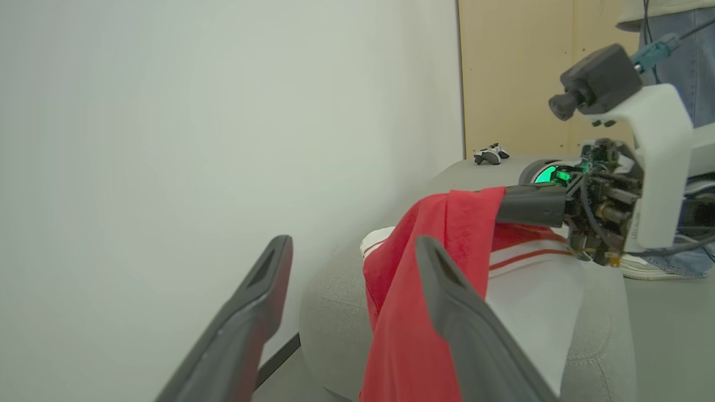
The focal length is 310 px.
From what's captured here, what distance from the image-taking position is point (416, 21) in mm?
1546

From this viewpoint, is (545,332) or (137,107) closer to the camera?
(545,332)

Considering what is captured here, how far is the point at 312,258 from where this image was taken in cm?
100.6

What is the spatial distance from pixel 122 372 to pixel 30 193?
37.3 centimetres

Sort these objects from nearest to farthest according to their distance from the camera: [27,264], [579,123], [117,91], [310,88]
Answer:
[27,264] → [117,91] → [310,88] → [579,123]

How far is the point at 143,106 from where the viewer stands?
0.617 meters

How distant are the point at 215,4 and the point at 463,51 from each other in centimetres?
176.3

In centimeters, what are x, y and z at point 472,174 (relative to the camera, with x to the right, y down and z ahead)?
(41.3, -9.4, 111.4)

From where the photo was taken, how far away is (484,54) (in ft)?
6.591

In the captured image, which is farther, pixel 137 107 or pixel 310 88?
pixel 310 88

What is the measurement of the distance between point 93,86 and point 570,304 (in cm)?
77.2

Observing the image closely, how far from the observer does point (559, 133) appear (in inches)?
76.14

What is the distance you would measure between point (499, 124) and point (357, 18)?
4.428 ft

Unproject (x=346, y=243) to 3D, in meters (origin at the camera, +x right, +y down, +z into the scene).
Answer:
(-0.038, 0.159, 1.142)

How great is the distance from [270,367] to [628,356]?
0.830 m

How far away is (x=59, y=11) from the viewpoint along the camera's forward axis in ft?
1.674

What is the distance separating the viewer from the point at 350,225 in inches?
45.83

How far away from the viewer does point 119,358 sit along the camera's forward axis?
1.899 ft

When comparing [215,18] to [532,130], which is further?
[532,130]

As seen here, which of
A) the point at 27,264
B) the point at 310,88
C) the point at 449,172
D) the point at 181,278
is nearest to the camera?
the point at 27,264

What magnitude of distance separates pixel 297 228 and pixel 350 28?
0.739 m

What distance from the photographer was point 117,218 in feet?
1.920

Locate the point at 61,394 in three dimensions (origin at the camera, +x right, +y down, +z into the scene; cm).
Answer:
(-53.1, 34.6, 50.3)
